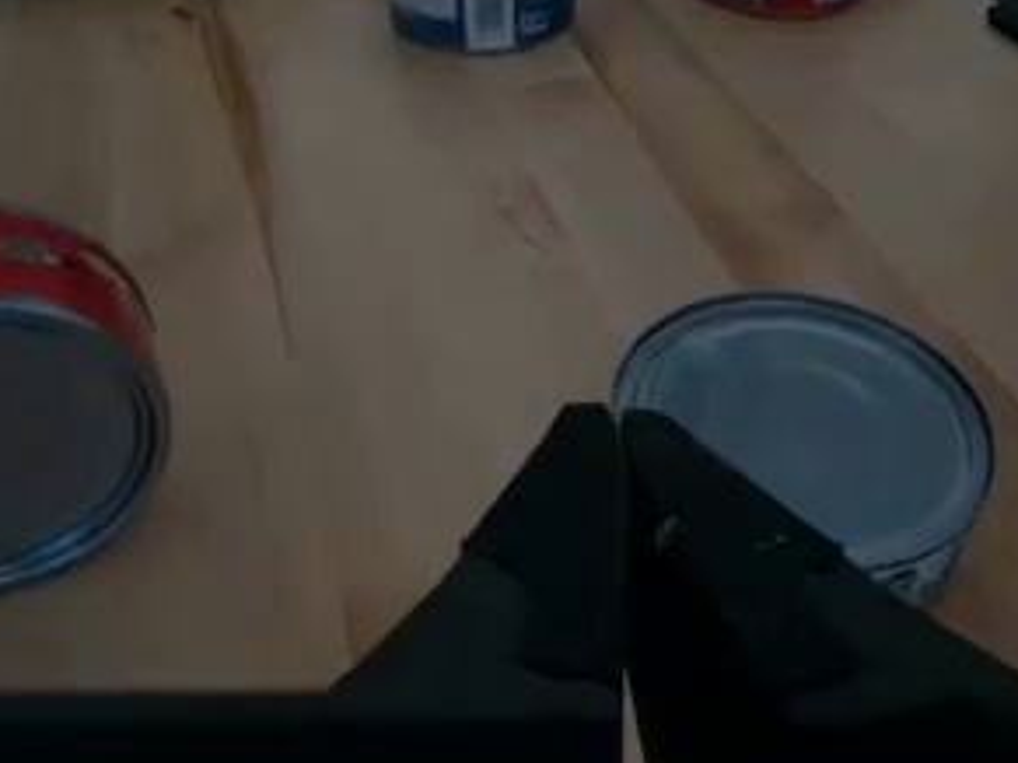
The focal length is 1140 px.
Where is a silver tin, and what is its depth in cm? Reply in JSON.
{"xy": [816, 397], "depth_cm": 26.0}
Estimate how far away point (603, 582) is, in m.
0.070
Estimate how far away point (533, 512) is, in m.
0.081
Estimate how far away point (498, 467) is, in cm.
28.4
